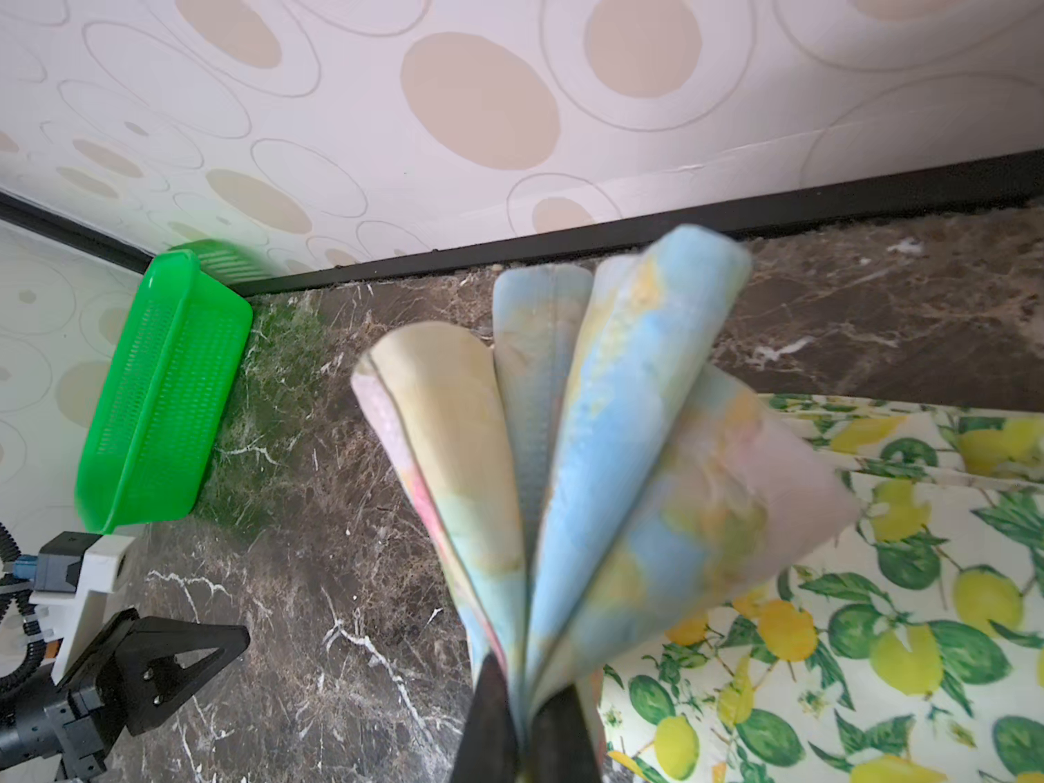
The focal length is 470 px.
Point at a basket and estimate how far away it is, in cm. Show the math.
Pixel: (187, 323)
Endpoints: (123, 523), (203, 273)
Apparent size = √((203 − 123)² + (523 − 273)²) = 262 px
Real size ≈ 31.7 cm
Distance from the camera = focal length × real size / apparent size = 470 × 31.7 / 262 = 56.9 cm
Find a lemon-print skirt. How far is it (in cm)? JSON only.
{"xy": [910, 689], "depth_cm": 17.5}
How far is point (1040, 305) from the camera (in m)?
0.191
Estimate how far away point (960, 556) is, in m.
0.169
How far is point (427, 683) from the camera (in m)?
0.341
